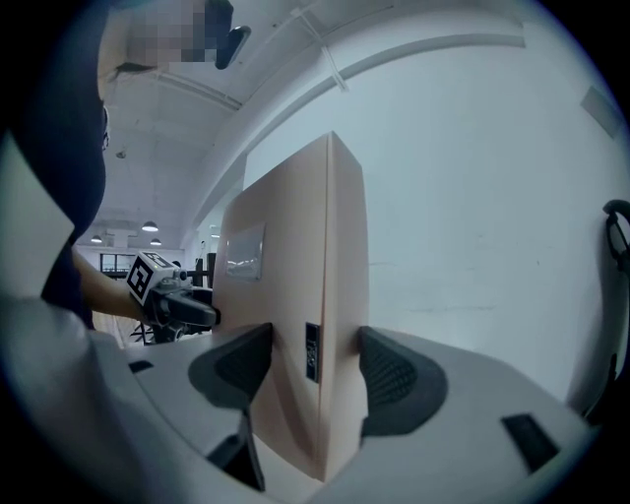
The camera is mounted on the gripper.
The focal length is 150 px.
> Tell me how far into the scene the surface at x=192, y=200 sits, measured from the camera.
roughly 296.6 cm
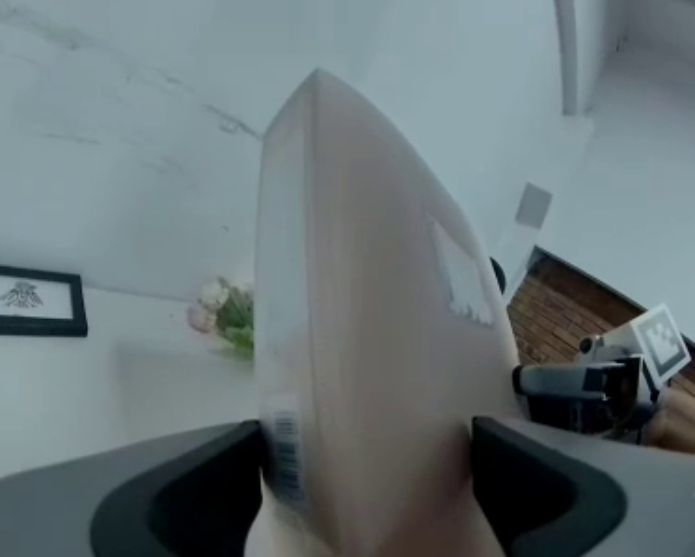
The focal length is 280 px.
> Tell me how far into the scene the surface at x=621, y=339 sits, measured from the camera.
roughly 19.6 cm
